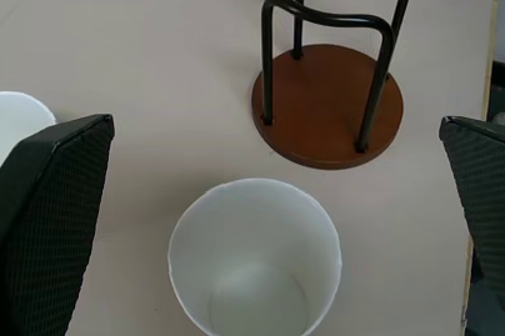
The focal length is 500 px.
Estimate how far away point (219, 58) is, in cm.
38.3
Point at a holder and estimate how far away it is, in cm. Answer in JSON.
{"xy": [333, 93], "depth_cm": 34.4}
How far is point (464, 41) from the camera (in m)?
0.373
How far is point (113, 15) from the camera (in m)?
0.424
